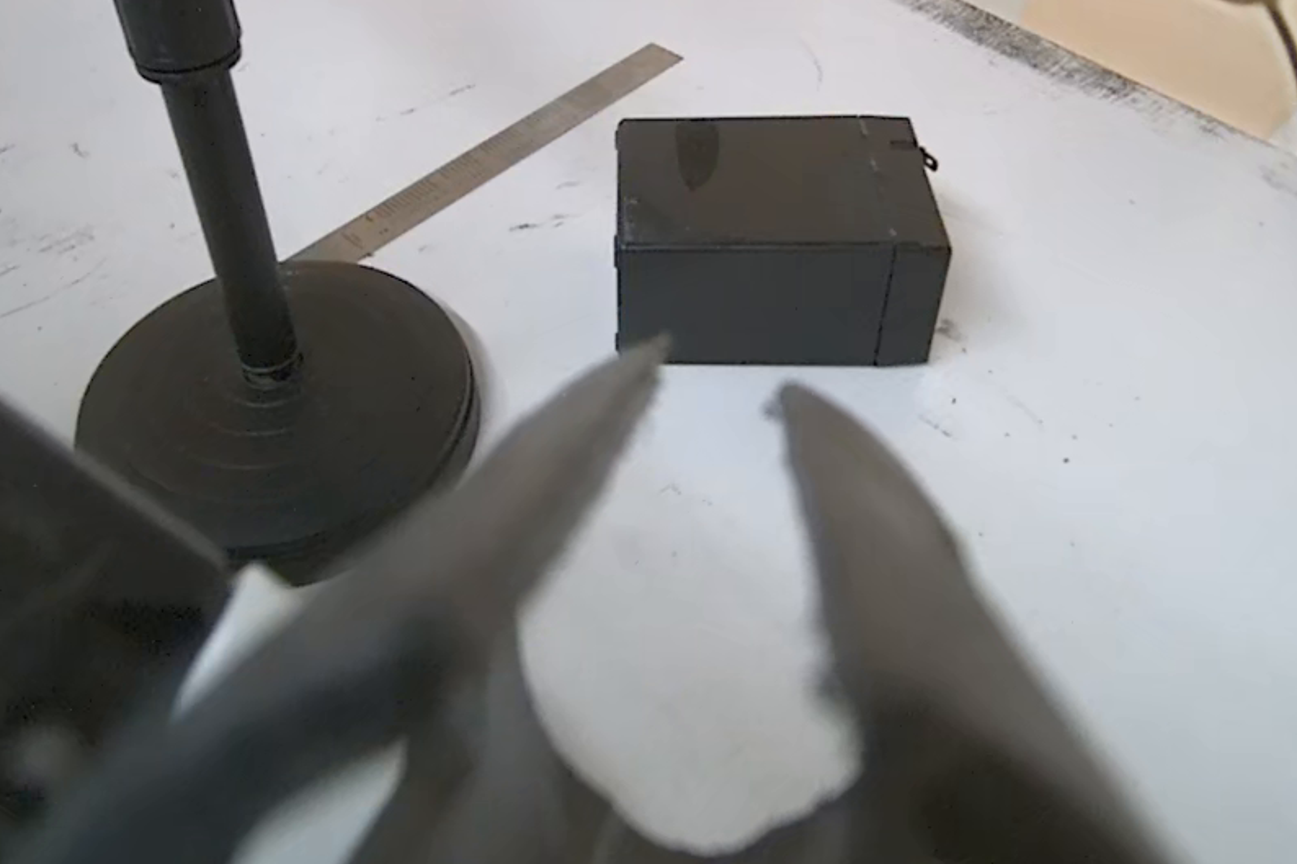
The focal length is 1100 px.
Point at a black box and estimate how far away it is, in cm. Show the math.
Position in the image: (783, 247)
Edge pixels: (616, 240), (948, 240)
Apparent span = 948 − 616 = 332 px
Real span ≈ 10.0 cm
Depth = focal length × real span / apparent span = 1100 × 10.0 / 332 = 33.1 cm
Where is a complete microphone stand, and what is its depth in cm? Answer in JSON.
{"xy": [283, 404], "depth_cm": 31.9}
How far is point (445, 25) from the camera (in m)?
0.515
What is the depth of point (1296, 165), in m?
0.437
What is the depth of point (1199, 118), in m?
0.458
